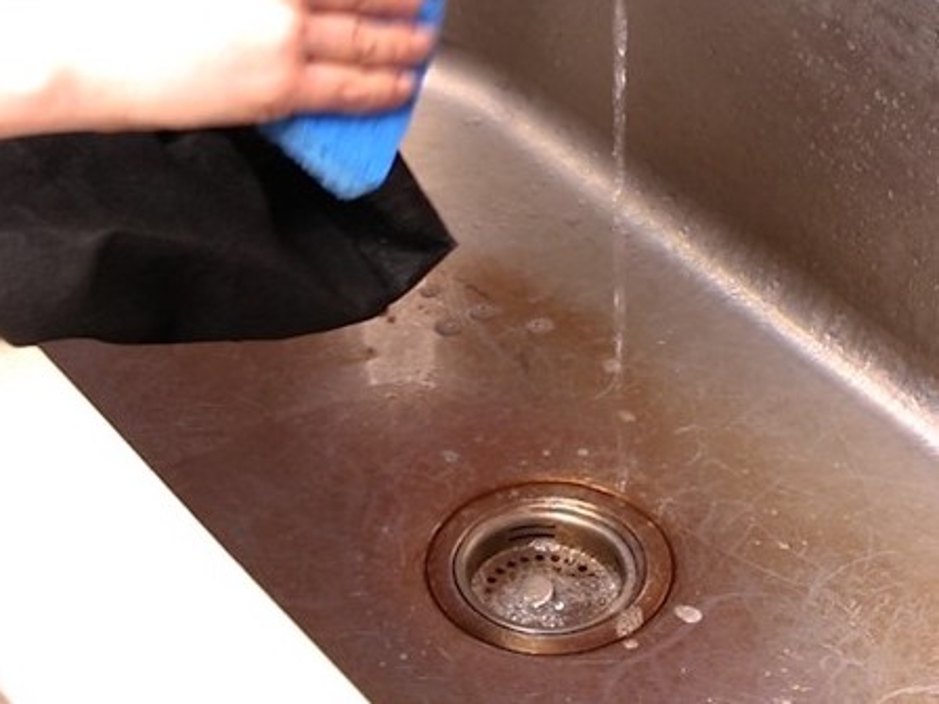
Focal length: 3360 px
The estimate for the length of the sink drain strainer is 0.11 meters.
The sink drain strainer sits 1.56 meters from the camera.
